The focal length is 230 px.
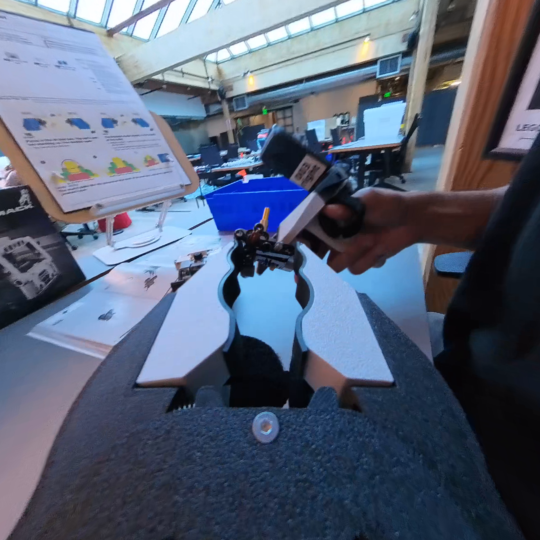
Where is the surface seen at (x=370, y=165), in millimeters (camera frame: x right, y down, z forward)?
(1439, -1495, 3233)

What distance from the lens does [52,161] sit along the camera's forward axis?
0.433 m

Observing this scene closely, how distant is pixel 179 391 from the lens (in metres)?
0.060

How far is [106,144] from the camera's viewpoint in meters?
0.501

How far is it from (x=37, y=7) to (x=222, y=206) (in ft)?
25.113

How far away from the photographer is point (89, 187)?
459 mm

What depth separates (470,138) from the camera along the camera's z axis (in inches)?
24.44

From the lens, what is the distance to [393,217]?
0.262m

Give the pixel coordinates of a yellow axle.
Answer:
(265, 216)

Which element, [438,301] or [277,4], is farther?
[277,4]

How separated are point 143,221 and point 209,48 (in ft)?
13.182

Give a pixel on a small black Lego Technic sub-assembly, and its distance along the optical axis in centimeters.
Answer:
(263, 251), 13.6 centimeters

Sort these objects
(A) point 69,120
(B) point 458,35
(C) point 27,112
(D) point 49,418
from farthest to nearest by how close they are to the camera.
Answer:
1. (B) point 458,35
2. (A) point 69,120
3. (C) point 27,112
4. (D) point 49,418

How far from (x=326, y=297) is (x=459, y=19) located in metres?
7.715

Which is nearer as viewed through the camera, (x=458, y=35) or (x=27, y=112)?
(x=27, y=112)

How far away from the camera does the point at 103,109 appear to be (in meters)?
0.518

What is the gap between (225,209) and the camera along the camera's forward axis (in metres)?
0.588

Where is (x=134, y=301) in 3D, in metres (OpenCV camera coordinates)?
(-0.220, 0.051, 0.367)

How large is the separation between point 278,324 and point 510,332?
0.213 meters
